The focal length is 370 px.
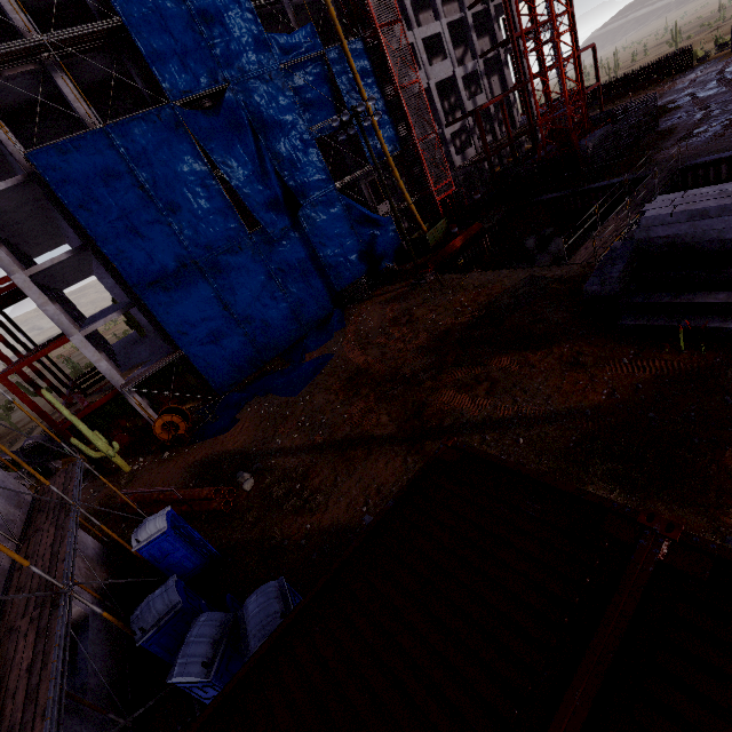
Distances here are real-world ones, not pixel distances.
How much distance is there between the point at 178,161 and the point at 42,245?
25.7 m

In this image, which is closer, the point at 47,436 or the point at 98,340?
the point at 47,436

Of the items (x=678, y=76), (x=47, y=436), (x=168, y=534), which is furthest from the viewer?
(x=678, y=76)

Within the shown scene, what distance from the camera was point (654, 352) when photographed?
38.1 feet

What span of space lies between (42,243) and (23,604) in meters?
40.4

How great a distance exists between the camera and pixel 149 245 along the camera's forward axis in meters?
21.5

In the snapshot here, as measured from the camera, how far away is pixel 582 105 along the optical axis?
29891 millimetres

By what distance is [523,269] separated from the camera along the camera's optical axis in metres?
20.8

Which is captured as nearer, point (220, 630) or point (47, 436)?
point (220, 630)

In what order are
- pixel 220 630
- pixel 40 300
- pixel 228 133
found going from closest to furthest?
1. pixel 220 630
2. pixel 40 300
3. pixel 228 133

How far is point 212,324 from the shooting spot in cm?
2414

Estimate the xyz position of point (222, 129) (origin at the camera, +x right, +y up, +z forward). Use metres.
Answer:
(-8.89, 14.62, 22.66)

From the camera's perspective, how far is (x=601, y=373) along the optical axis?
1190 centimetres

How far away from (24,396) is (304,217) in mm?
20362

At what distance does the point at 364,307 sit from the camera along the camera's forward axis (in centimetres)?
2730

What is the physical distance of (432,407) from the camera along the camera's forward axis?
14.3 metres

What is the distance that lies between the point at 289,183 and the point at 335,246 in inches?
213

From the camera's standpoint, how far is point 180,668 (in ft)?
23.8

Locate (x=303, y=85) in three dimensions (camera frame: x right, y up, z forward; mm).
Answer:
(-4420, 19911, 25953)

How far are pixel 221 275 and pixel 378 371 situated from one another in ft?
42.8

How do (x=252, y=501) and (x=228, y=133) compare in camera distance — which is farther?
(x=228, y=133)

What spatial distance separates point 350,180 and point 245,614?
3139cm

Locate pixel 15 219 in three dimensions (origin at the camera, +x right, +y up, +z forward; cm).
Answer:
(-2365, 991, 2469)
